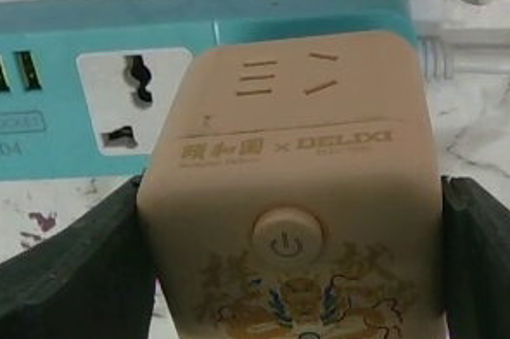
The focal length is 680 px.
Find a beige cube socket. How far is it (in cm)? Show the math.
Position in the image: (289, 196)
Edges: (141, 221), (439, 196)
Apparent size = √((439 - 141)² + (221 - 196)²) = 299 px
True size ≈ 5.4 cm
Distance from the camera = focal length × true size / apparent size = 680 × 5.4 / 299 = 12.3 cm
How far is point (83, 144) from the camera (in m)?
0.206
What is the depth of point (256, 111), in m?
0.135
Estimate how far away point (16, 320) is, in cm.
7.9
